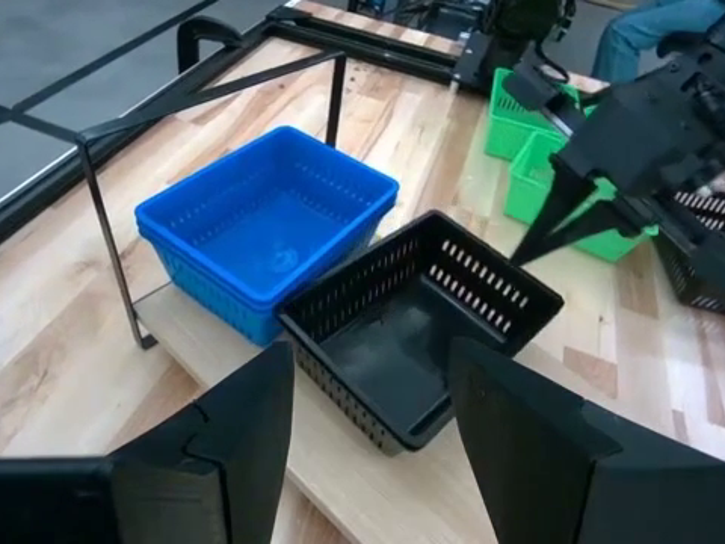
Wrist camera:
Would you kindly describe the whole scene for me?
Robot grippers are working over a wooden table that holds plastic baskets with slotted sides. A black basket sits in the middle beside blue ones on a light board with a thin dark metal frame, and green ones are further back. Part of a person's blue-clad leg can be seen at the top right.
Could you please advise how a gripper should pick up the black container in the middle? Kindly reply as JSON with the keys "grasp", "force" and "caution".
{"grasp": "pinch one side wall at the rim, with a finger on each side", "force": "gentle but firm", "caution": "keep it level and avoid knocking the blue container beside it"}
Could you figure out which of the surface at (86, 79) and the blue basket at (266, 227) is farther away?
surface at (86, 79)
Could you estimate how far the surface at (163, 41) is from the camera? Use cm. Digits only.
247.3
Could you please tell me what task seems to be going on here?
Arranging or sorting plastic baskets
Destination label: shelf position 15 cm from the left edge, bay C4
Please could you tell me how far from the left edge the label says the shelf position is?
15 cm
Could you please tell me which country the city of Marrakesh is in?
Morocco
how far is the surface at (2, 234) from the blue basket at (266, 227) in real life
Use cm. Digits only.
23.9
